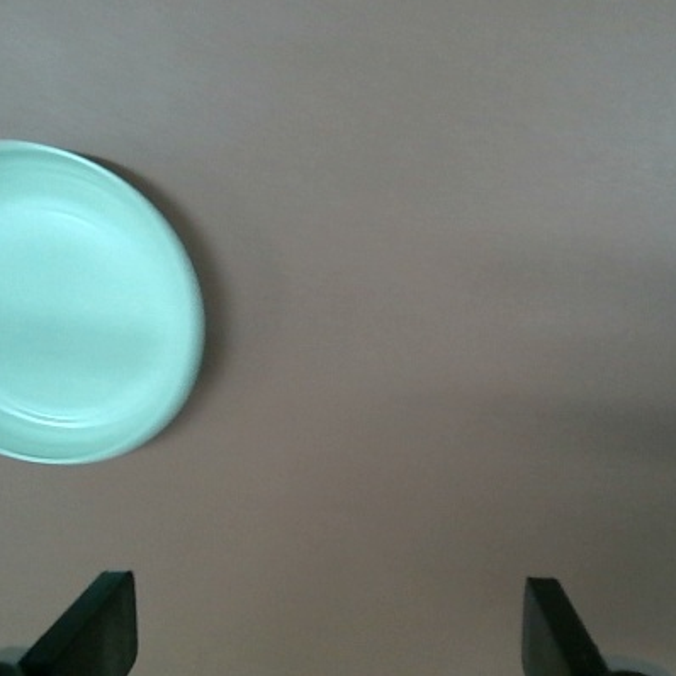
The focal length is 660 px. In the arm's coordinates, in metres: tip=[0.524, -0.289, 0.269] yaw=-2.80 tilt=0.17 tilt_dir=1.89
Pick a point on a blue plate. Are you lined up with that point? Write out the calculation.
Blue plate: at (33, 294)
Spot straight below the gripper: (357, 346)
Offset right in the image ≈ -0.207 m
Offset up in the image ≈ 0.040 m
Image right, in the arm's axes = (cos(yaw), sin(yaw)) = (cos(-2.80), sin(-2.80)) = (-0.942, -0.335)
Image up, in the arm's axes = (-sin(yaw), cos(yaw)) = (0.335, -0.942)
Move = offset right × image right + offset up × image up = -0.207 × (-0.942, -0.335) + 0.040 × (0.335, -0.942) = (0.208, 0.032) m
Goal = tip + move = (0.524, -0.289) + (0.208, 0.032) = (0.732, -0.257) m
Length of the move = √(0.208² + 0.032²) = 0.210 m
Lined up (within 0.02 m)? 0.210 ≥ 0.02, so no
